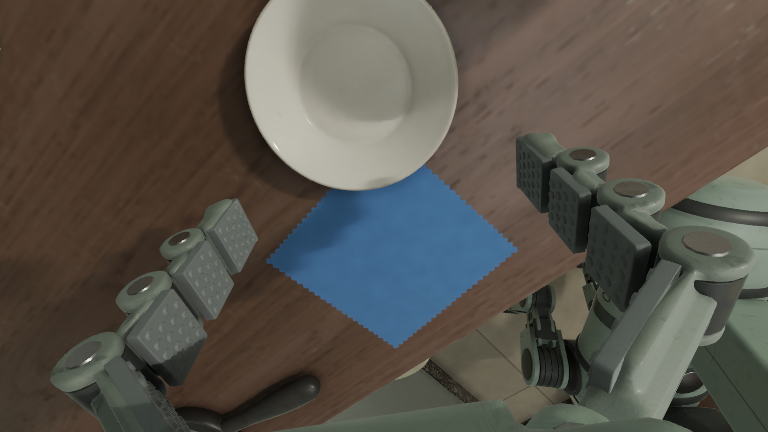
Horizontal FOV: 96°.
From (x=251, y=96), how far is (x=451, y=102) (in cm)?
10.4

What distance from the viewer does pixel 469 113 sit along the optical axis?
0.209m

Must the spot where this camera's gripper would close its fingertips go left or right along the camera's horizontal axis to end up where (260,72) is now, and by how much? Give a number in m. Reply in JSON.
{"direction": "left", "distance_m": 0.060}

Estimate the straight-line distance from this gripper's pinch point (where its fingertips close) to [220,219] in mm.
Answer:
63

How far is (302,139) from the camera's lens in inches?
7.87

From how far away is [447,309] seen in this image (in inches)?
10.77

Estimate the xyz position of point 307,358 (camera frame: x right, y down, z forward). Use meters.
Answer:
(-0.065, 0.121, 0.296)

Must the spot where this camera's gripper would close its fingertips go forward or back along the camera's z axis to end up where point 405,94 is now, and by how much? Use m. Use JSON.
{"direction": "forward", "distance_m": 0.047}

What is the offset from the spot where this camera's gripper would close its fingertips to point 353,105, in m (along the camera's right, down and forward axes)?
(-0.014, -0.052, 0.049)

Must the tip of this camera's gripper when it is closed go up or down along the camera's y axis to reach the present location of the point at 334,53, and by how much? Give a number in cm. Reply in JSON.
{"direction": "up", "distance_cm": 7.6}

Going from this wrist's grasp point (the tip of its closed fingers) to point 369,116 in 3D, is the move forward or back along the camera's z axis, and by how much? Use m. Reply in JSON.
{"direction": "forward", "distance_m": 0.052}

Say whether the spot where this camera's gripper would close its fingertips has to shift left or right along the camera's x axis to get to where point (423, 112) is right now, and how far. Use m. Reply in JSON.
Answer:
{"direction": "right", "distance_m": 0.025}

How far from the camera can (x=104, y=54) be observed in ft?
0.636

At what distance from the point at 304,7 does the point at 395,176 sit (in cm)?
9.5

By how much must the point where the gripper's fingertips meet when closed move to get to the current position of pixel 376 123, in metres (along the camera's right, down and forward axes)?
(-0.001, -0.043, 0.054)

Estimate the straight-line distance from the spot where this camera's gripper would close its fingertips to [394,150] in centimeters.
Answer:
6.1

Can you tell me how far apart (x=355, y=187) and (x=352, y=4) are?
9.2 centimetres

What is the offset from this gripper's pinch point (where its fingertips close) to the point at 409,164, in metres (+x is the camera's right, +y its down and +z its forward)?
(0.017, -0.019, 0.050)

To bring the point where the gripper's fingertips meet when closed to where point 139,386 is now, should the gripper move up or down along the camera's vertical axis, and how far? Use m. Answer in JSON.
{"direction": "down", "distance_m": 0.047}

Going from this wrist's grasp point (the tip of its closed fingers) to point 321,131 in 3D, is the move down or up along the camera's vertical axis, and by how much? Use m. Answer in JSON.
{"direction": "up", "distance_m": 0.039}
